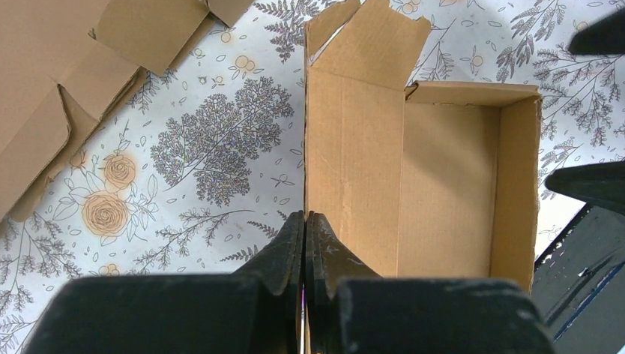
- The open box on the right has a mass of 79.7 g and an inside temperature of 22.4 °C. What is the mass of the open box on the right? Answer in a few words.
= 79.7 g
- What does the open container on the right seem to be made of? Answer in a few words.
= Brown cardboard
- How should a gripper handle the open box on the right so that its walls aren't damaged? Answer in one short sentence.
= Grip one wall lightly, without squeezing hard enough to crush or bend it.
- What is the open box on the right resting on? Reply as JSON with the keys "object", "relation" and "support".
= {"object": "open box", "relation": "on", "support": "floral-patterned cloth or covering"}
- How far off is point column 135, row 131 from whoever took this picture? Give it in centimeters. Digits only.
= 27.6
